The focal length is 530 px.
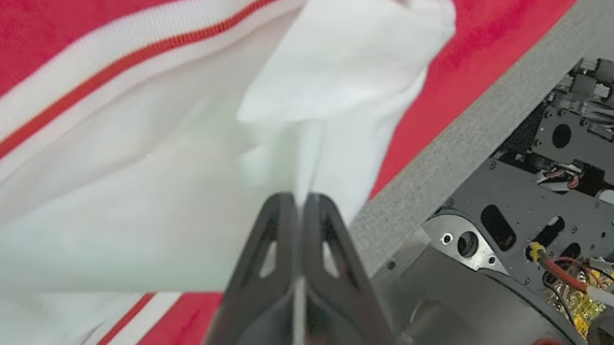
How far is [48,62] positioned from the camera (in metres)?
0.156

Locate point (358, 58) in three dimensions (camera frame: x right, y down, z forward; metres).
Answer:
(0.012, -0.028, 0.126)

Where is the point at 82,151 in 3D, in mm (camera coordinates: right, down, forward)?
(-67, -7, 154)

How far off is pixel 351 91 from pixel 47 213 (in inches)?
3.66

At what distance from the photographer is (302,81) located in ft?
0.399

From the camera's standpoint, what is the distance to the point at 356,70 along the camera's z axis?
12.6cm

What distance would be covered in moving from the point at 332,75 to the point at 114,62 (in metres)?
0.076

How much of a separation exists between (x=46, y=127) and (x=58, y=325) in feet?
0.229

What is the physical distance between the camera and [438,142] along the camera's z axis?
9.78 inches

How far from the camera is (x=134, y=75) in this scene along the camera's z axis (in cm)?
16.2

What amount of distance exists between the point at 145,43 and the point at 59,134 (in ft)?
0.127

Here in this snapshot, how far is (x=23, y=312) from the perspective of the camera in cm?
16.8

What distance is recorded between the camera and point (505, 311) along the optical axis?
446mm

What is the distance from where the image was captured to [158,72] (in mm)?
163

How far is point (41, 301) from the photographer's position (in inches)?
6.60

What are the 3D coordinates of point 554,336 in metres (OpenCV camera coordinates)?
(0.193, 0.128, 0.413)

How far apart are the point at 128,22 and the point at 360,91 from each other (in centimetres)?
8.2
